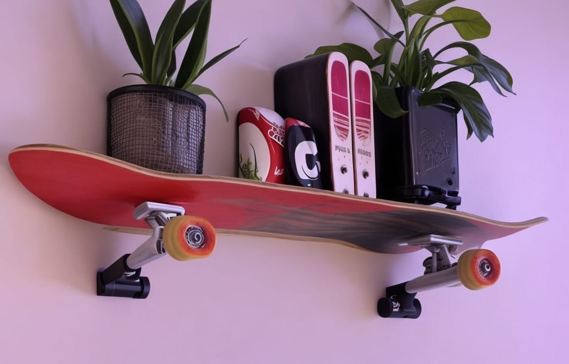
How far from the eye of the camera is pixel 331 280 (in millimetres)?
1490

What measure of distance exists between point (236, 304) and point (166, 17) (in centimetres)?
61

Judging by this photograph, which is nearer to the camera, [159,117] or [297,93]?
[159,117]

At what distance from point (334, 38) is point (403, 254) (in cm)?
62

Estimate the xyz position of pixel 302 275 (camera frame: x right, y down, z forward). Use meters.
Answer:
(0.04, 0.22, 1.44)

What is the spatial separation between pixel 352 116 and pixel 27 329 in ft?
2.56

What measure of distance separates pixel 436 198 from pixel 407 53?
1.24 ft

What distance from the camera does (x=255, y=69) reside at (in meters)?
1.46

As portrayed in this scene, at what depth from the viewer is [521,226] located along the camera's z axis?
1443 millimetres

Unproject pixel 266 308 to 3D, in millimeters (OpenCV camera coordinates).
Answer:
(-41, 282, 1362)

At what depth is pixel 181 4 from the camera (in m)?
1.09

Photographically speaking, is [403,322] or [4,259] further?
[403,322]

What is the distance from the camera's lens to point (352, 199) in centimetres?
113

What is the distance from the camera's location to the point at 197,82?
4.43 ft

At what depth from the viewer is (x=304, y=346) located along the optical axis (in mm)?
1409

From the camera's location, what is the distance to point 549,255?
201cm

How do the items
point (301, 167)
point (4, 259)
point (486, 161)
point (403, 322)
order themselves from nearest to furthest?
point (4, 259), point (301, 167), point (403, 322), point (486, 161)

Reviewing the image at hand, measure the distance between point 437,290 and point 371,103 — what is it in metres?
0.63

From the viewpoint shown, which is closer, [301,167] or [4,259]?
[4,259]

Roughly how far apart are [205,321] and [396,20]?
1082 mm

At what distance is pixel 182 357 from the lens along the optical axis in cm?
122

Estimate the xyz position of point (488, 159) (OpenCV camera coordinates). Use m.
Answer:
(0.65, -0.07, 1.94)

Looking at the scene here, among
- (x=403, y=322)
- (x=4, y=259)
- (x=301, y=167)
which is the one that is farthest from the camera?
(x=403, y=322)
